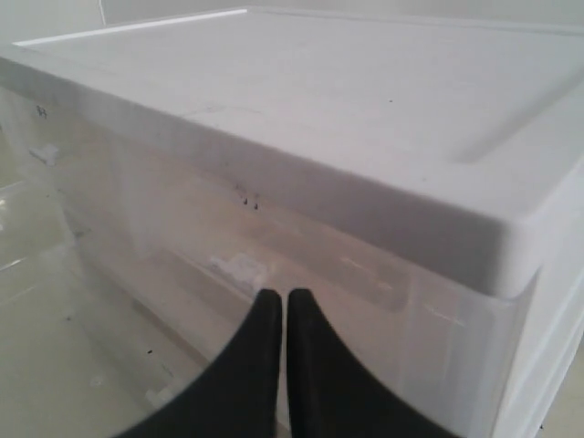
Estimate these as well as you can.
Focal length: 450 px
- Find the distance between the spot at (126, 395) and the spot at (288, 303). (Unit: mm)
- 263 mm.
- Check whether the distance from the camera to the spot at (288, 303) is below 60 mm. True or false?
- False.
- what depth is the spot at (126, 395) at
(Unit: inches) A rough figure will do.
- 12 in.
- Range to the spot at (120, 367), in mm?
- 338 mm.
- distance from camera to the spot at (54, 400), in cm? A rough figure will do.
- 31 cm.
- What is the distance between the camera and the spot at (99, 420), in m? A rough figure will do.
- 0.30 m.
